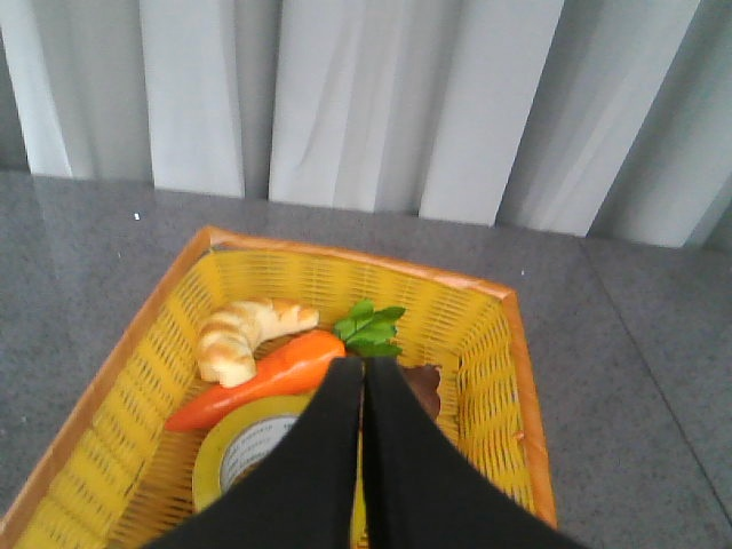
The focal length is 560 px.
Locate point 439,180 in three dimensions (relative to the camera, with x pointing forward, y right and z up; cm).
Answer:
(65.1, 9.0, 9.4)

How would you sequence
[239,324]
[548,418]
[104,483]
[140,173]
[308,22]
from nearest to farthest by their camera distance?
[104,483], [239,324], [548,418], [308,22], [140,173]

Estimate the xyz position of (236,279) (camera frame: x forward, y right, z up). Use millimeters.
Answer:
(493, -110, -16)

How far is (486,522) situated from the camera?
0.061 m

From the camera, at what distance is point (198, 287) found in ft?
1.519

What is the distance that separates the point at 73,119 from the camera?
2.019ft

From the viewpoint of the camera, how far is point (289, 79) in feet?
1.857

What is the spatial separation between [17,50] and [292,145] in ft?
0.921

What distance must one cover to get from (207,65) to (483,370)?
390 millimetres

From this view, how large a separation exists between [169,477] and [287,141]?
366mm

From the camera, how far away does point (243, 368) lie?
393mm

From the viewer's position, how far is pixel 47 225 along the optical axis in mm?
563

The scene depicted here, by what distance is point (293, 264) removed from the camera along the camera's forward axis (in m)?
0.495

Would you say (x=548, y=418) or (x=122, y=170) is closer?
(x=548, y=418)

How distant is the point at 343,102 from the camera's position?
0.581m

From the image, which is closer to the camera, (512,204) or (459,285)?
(459,285)

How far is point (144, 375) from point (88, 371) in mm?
84

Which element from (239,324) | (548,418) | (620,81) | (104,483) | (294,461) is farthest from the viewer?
(620,81)

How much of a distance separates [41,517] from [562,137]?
22.63 inches

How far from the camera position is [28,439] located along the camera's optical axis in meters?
0.392

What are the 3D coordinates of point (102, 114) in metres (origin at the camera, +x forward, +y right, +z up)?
(0.628, -0.288, 0.162)

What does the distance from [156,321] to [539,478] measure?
0.281 m

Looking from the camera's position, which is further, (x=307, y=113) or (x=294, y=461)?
(x=307, y=113)
